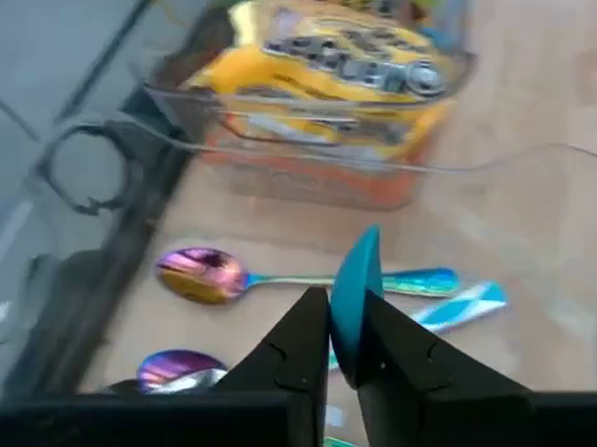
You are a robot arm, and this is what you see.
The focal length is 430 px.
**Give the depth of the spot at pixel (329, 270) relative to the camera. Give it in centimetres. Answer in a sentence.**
Seen from the camera, the spot at pixel (329, 270) lies at a depth of 26.0 cm.

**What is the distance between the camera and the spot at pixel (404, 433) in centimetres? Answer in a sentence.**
The estimated depth of the spot at pixel (404, 433) from the camera is 6.5 cm.

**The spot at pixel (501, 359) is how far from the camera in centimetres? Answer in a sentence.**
The picture puts the spot at pixel (501, 359) at a depth of 22.4 cm.

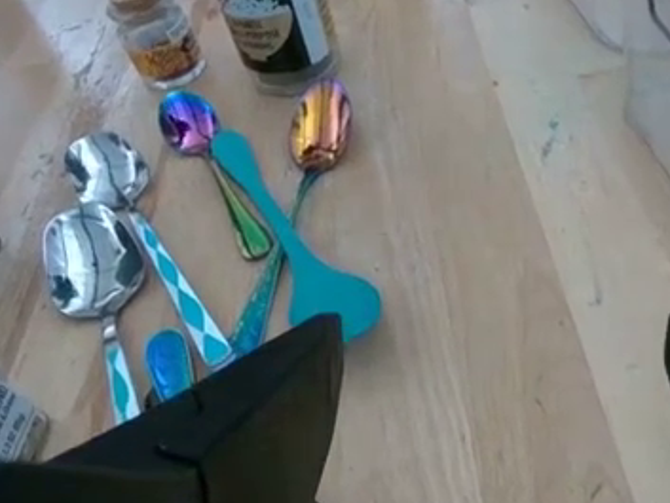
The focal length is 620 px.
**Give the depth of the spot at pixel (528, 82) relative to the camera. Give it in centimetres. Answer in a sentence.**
Seen from the camera, the spot at pixel (528, 82) lies at a depth of 33.1 cm.

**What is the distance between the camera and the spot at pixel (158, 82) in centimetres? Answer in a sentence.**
The estimated depth of the spot at pixel (158, 82) from the camera is 40.7 cm.

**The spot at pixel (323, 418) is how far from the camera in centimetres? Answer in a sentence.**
The picture puts the spot at pixel (323, 418) at a depth of 9.7 cm.

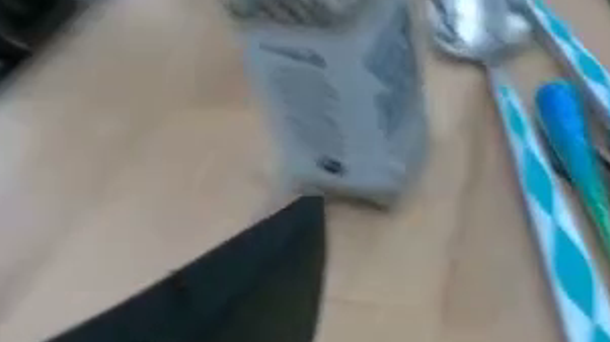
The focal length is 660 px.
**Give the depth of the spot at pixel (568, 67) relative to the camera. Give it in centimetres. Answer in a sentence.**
Seen from the camera, the spot at pixel (568, 67) lies at a depth of 23.9 cm.

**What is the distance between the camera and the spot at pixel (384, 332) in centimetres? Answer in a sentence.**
The estimated depth of the spot at pixel (384, 332) from the camera is 19.2 cm.

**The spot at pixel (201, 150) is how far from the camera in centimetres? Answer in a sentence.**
The picture puts the spot at pixel (201, 150) at a depth of 26.9 cm.

